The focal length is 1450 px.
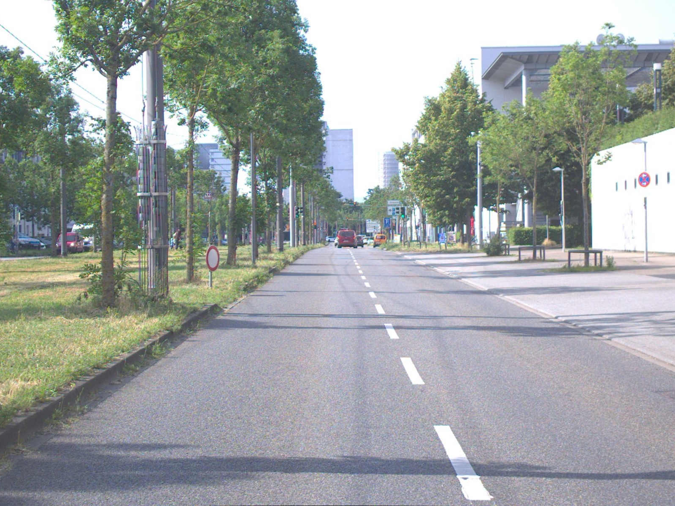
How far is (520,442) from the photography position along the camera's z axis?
1041 cm

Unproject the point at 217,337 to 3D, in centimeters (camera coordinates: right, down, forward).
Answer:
(-160, 111, 1920)

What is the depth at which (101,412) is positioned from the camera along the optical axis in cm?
1162

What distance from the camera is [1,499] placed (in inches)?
312

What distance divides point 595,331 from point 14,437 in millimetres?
12798

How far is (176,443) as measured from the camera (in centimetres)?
997

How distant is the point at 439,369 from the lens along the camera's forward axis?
1528 centimetres

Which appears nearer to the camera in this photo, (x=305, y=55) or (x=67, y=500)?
(x=67, y=500)

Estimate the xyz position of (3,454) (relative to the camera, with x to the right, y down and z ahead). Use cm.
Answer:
(-210, 126, 907)

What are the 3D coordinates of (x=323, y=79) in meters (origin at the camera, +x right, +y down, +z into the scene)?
(-0.45, -5.77, 48.41)

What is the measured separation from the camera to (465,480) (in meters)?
8.65

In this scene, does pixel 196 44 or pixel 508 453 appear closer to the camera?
pixel 508 453

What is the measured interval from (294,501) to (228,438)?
2316 mm

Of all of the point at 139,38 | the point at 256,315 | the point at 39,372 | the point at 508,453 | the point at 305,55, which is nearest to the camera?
the point at 508,453

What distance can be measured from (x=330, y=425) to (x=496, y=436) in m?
1.30

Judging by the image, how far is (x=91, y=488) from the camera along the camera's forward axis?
8.27 metres

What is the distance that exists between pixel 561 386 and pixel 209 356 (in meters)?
4.45

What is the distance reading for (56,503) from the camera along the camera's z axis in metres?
7.86

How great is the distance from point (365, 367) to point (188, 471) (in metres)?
6.70

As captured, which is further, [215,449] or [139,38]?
[139,38]

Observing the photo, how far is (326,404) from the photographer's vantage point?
12271 mm

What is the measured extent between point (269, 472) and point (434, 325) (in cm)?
1337

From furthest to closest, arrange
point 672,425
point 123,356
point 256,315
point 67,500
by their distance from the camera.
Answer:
point 256,315 > point 123,356 > point 672,425 > point 67,500
